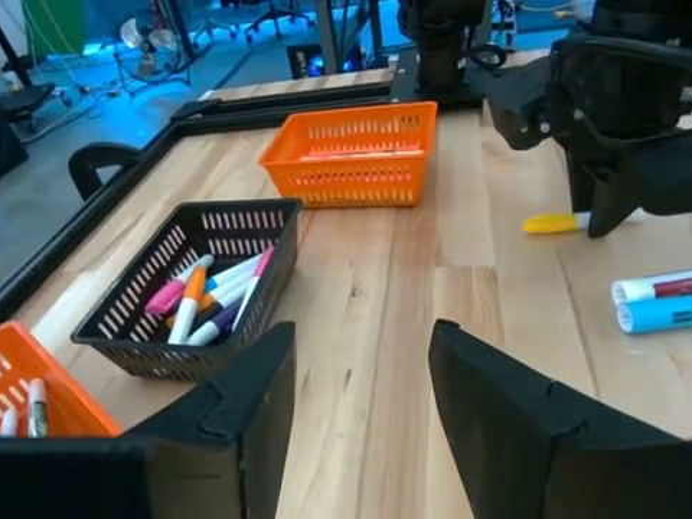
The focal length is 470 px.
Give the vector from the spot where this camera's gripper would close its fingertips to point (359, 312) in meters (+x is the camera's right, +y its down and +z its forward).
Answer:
(0.005, 0.017, 0.222)

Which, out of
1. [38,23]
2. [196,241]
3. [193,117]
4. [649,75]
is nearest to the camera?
[649,75]

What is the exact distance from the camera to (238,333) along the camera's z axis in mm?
268

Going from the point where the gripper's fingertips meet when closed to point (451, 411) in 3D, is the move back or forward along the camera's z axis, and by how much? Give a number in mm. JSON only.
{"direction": "back", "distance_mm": 18}

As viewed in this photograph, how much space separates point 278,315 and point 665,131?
0.881 feet

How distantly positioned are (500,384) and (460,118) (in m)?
0.517

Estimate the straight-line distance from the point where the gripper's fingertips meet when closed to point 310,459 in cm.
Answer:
16.7

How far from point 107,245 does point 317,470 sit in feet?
1.096

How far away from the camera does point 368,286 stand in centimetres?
35.0

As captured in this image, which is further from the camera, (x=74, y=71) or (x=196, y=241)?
(x=74, y=71)

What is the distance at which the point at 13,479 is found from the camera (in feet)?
0.112

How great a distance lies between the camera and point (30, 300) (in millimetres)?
406

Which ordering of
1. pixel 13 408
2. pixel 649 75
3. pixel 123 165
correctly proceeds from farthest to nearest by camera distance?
pixel 123 165 > pixel 13 408 > pixel 649 75

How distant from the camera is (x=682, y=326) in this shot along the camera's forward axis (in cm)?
27.6

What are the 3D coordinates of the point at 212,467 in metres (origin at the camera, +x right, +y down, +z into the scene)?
(-0.014, 0.022, 0.048)

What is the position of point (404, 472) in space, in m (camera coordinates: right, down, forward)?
(0.029, 0.108, 0.237)

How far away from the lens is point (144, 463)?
34 millimetres

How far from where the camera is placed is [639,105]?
274mm

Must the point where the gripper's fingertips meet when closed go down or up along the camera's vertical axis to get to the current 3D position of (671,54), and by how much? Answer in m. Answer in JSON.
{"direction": "up", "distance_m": 0.123}

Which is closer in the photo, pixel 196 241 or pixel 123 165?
pixel 196 241

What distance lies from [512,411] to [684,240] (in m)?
0.343

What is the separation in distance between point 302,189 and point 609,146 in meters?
0.246

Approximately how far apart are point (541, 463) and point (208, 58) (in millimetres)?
4918

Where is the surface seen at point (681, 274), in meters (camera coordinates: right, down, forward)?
(0.203, 0.009, 0.291)

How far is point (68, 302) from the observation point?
0.395 metres

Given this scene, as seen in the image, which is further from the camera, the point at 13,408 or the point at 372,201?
the point at 372,201

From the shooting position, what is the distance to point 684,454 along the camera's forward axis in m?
0.042
